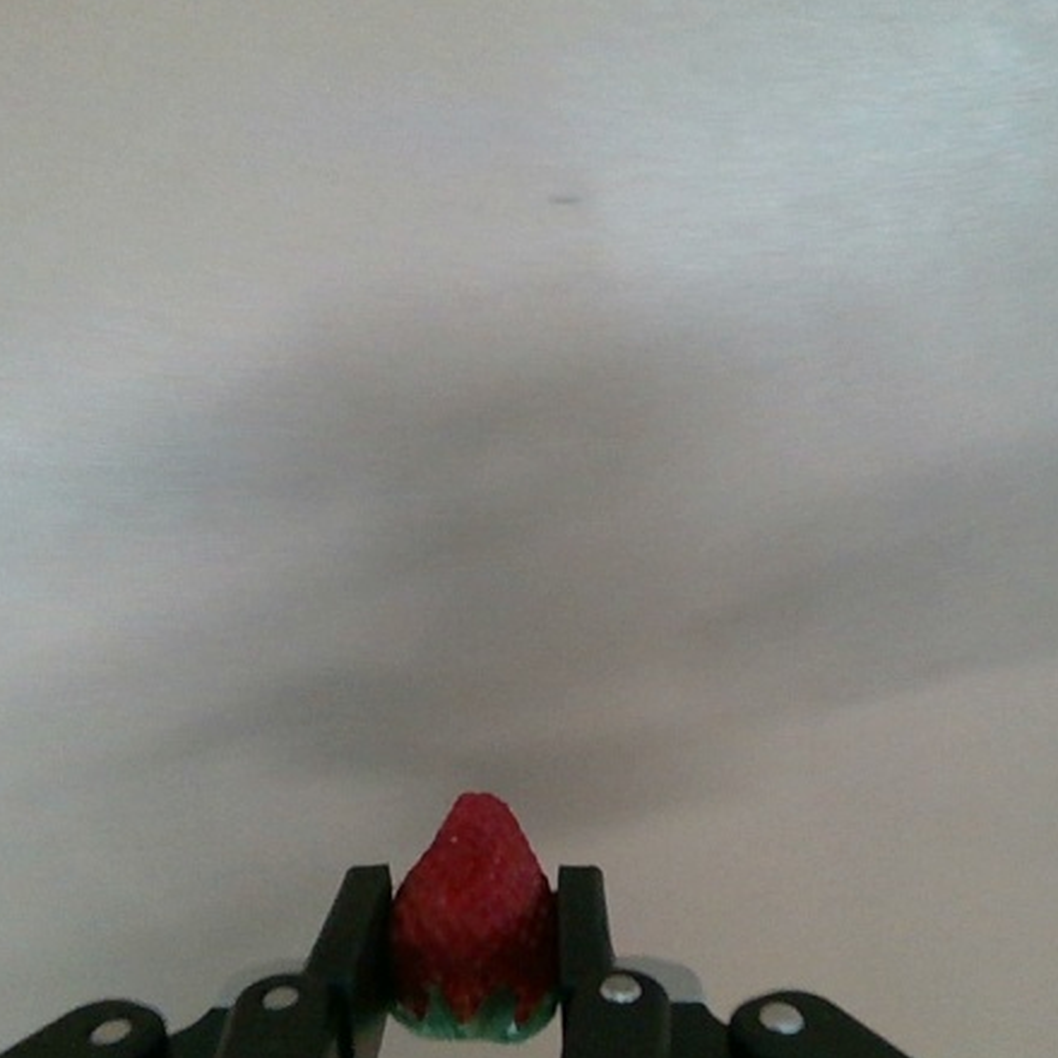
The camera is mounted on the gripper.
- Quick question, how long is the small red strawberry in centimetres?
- Tip to tip, the small red strawberry measures about 4cm.
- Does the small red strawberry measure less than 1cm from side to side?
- no
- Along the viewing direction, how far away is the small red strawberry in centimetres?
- The camera is separated from the small red strawberry by 14cm.
